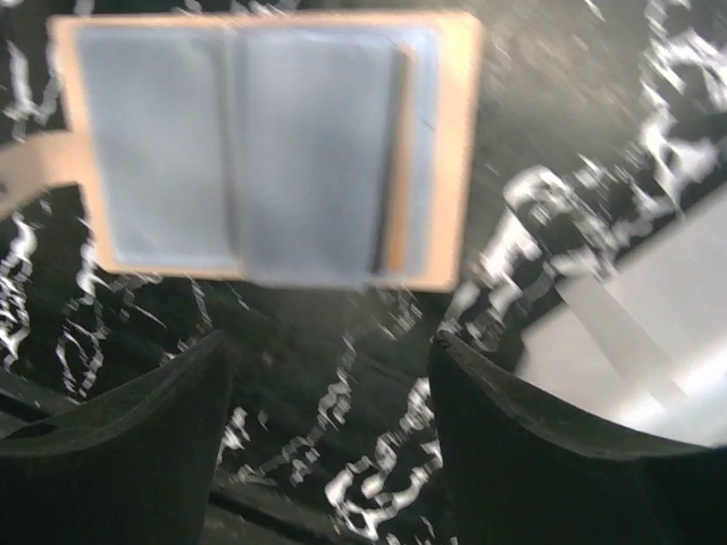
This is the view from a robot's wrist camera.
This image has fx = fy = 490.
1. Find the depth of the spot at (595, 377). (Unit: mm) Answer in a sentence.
It's about 222 millimeters away.
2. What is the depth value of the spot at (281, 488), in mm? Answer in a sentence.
It's roughly 268 millimeters from the lens.
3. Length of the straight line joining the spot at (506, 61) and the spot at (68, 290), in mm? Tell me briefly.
approx 216 millimeters
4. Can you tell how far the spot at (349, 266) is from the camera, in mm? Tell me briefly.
Roughly 203 millimeters from the viewpoint.
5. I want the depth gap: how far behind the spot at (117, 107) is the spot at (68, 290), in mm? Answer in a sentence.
That's about 42 millimeters.
